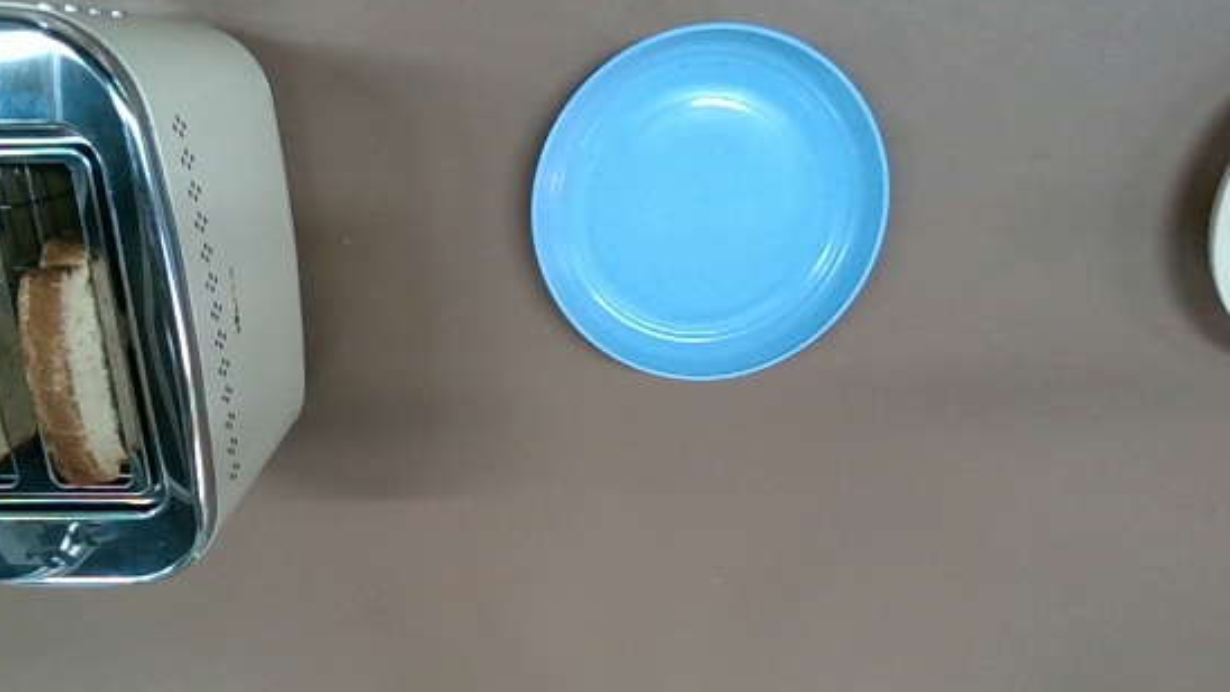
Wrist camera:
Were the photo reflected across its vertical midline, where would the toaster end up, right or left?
right

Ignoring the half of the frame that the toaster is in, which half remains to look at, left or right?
right

